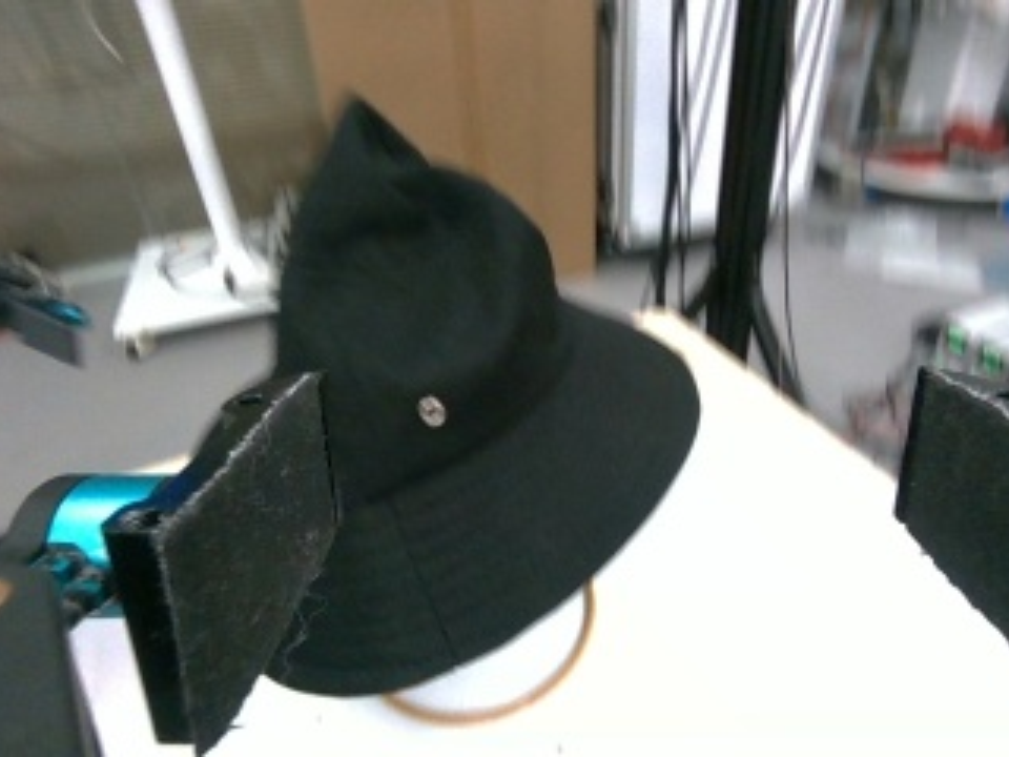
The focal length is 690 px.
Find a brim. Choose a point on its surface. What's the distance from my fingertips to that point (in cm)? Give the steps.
Where the fingertips would meet: at (599, 417), depth: about 11.2 cm
Brim: at (465, 556), depth: about 24.2 cm
Forward = object depth - fingertip depth = 24.2 - 11.2 = 13.0 cm
Right of the fingertips: about -3.7 cm
Down from the fingertips: about 5.7 cm
Total distance = sqrt(forward^2 + right^2 + down^2) = sqrt(13.0^2 + (-3.7)^2 + 5.7^2) = 14.7 cm
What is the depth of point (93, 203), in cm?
228.2
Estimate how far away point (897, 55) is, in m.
2.80
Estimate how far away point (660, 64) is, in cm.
192.9
